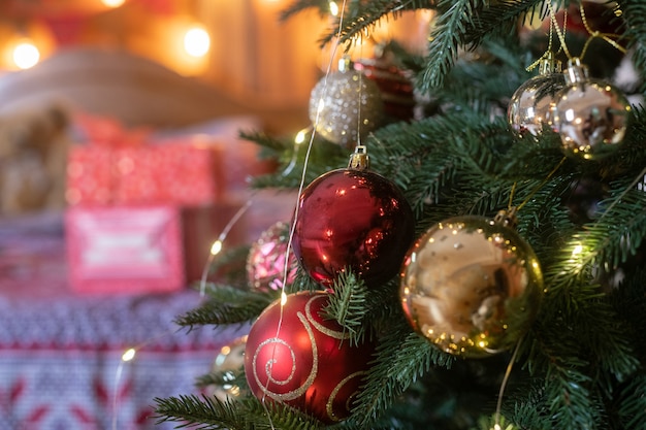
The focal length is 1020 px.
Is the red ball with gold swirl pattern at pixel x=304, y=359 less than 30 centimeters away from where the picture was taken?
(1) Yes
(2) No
2
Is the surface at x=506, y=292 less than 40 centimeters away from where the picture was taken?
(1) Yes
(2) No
2
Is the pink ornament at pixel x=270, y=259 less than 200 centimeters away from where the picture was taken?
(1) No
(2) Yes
2
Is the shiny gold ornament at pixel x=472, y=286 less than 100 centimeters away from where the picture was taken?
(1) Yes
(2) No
1
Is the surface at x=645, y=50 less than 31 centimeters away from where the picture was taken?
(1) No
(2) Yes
1
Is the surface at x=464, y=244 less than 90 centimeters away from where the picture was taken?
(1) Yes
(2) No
1
